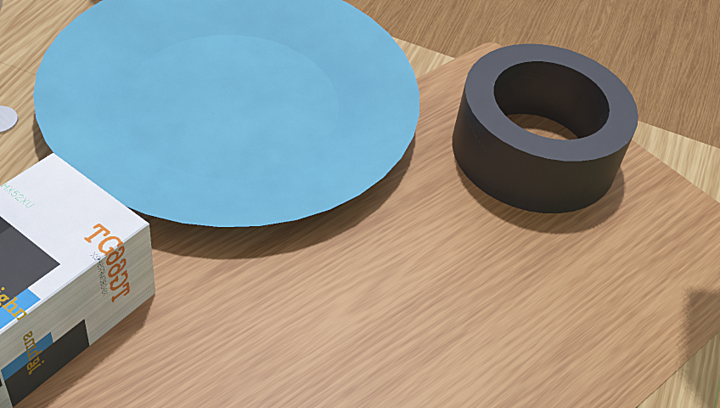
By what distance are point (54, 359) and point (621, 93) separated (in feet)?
1.272

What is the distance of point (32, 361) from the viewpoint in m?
0.469

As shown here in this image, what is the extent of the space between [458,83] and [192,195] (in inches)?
8.81

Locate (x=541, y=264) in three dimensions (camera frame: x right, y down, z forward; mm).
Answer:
(111, 37, 578)

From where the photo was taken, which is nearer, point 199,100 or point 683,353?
point 683,353

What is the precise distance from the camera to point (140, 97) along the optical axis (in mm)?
635

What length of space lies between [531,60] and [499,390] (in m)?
0.235

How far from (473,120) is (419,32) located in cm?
120.4

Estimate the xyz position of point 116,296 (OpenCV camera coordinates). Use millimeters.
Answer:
(-129, 49, 501)

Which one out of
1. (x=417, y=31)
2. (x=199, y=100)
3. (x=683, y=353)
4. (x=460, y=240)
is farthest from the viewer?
(x=417, y=31)

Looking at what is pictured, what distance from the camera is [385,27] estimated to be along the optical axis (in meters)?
1.767

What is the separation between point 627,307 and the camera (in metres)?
0.562

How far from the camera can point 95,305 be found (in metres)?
0.489

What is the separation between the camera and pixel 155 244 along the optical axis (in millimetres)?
557

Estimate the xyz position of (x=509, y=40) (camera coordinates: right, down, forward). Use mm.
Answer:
(282, -309, 1781)

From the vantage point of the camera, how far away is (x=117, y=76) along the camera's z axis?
64.3 centimetres

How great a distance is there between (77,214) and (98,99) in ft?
0.516

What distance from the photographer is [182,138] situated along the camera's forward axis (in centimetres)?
61.3

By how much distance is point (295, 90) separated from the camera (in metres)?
0.656

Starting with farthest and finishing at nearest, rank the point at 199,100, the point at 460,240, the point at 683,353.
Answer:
the point at 199,100
the point at 460,240
the point at 683,353

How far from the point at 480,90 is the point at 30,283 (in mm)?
303

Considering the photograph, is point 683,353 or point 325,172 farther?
point 325,172
